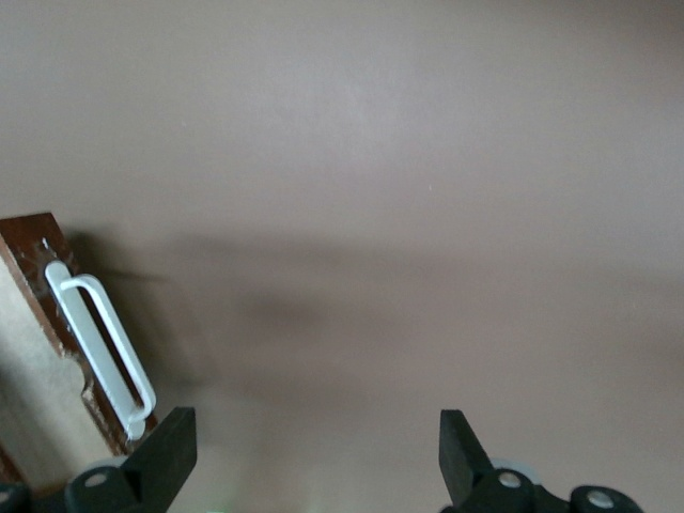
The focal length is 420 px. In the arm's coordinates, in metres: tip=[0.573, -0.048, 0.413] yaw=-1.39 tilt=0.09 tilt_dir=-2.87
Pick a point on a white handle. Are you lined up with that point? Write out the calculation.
White handle: at (102, 353)
Going straight down, the gripper lands at: (331, 223)
Gap right in the picture ~ -0.241 m
Gap up in the picture ~ -0.106 m
Picture right, in the arm's axes = (cos(yaw), sin(yaw)) = (cos(-1.39), sin(-1.39)) = (0.180, -0.984)
Picture up, in the arm's axes = (-sin(yaw), cos(yaw)) = (0.984, 0.180)
Move = gap right * picture right + gap up * picture up = -0.241 * (0.180, -0.984) + (-0.106) * (0.984, 0.180) = (-0.148, 0.218) m
Goal = tip + move = (0.573, -0.048) + (-0.148, 0.218) = (0.425, 0.170) m
Distance to move = sqrt((-0.148)**2 + 0.218**2) = 0.263 m
Lined up (within 0.02 m)? 0.263 >= 0.02, so no
